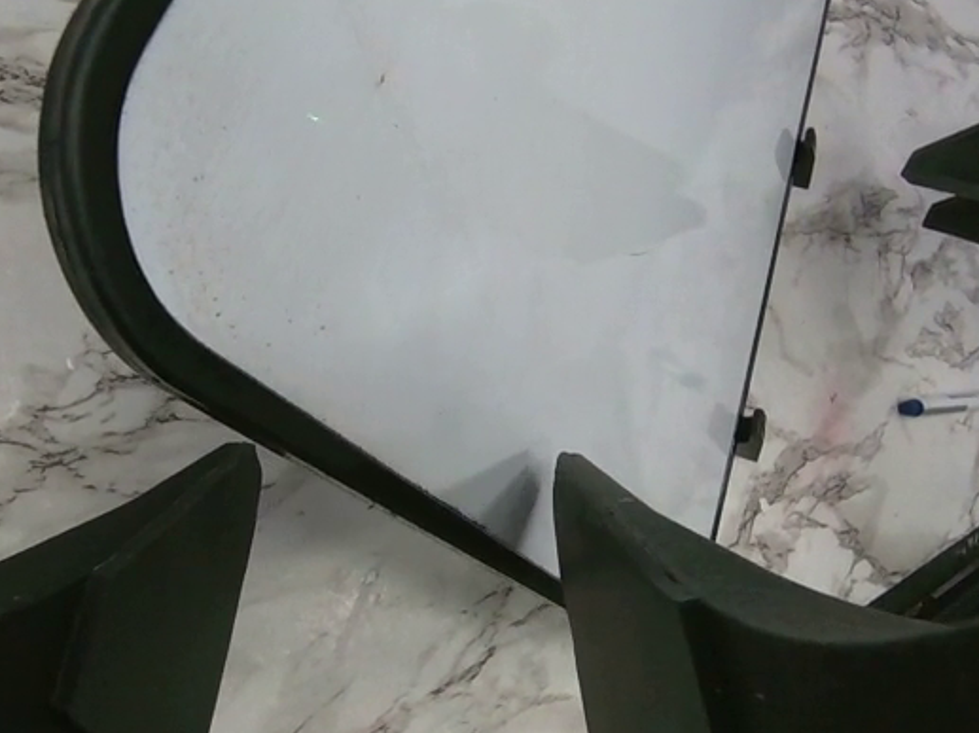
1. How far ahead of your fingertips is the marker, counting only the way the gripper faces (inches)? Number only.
7.2
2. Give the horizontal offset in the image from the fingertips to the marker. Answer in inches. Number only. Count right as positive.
12.0
